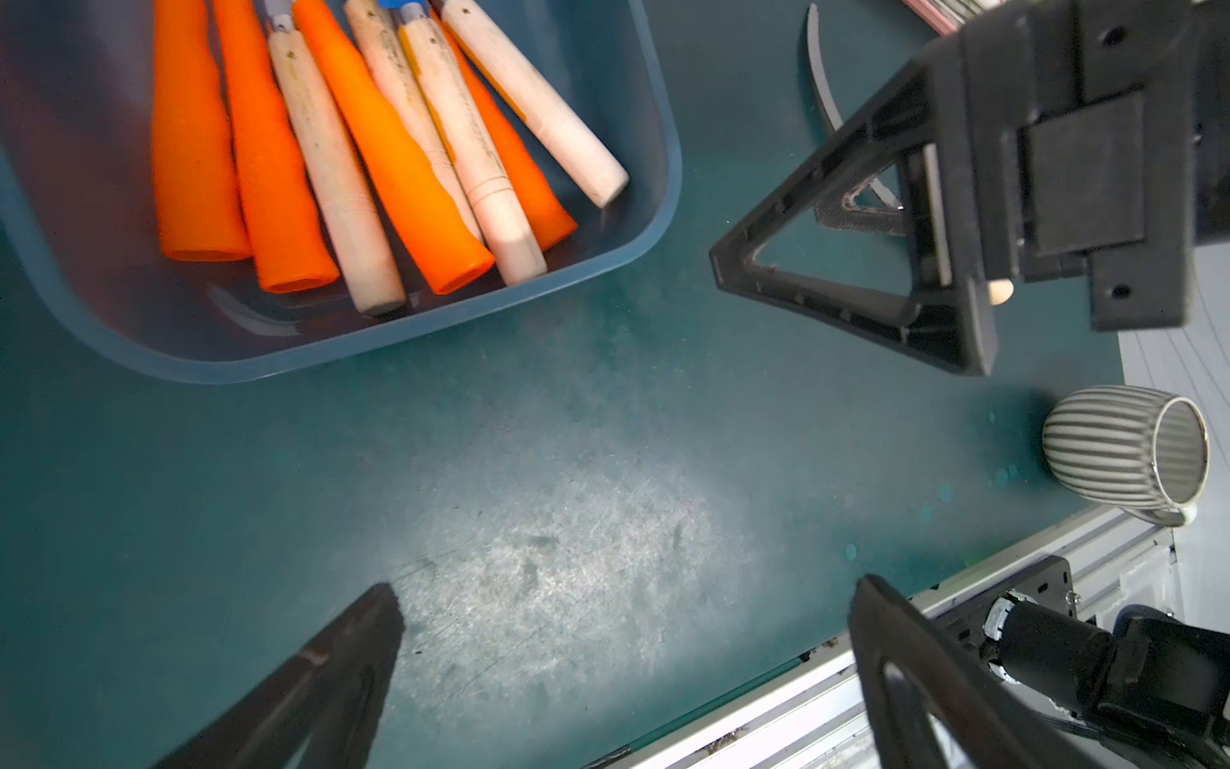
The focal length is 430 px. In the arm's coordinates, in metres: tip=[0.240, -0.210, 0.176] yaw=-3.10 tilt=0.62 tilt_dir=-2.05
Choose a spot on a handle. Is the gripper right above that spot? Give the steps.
Handle: pixel (356, 233)
Going straight down, the gripper lands at: (515, 483)
Gap right in the picture ≈ -0.080 m
Gap up in the picture ≈ 0.122 m
Picture right, in the arm's axes = (cos(yaw), sin(yaw)) = (cos(-3.10), sin(-3.10)) = (-0.999, -0.042)
Picture up, in the arm's axes = (-sin(yaw), cos(yaw)) = (0.042, -0.999)
Move = gap right × picture right + gap up × picture up = -0.080 × (-0.999, -0.042) + 0.122 × (0.042, -0.999) = (0.085, -0.119) m
Goal = tip + move = (0.240, -0.210) + (0.085, -0.119) = (0.325, -0.329) m
Distance to move = √(0.085² + (-0.119)²) = 0.146 m
Lined up (within 0.02 m)? 0.146 ≥ 0.02, so no
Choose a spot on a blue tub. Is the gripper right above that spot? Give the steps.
Blue tub: pixel (181, 322)
Going straight down, the gripper lands at: (515, 483)
Gap right in the picture ≈ -0.142 m
Gap up in the picture ≈ 0.077 m
Picture right, in the arm's axes = (cos(yaw), sin(yaw)) = (cos(-3.10), sin(-3.10)) = (-0.999, -0.042)
Picture up, in the arm's axes = (-sin(yaw), cos(yaw)) = (0.042, -0.999)
Move = gap right × picture right + gap up × picture up = -0.142 × (-0.999, -0.042) + 0.077 × (0.042, -0.999) = (0.145, -0.071) m
Goal = tip + move = (0.240, -0.210) + (0.145, -0.071) = (0.385, -0.281) m
Distance to move = √(0.145² + (-0.071)²) = 0.161 m
Lined up (within 0.02 m)? 0.161 ≥ 0.02, so no
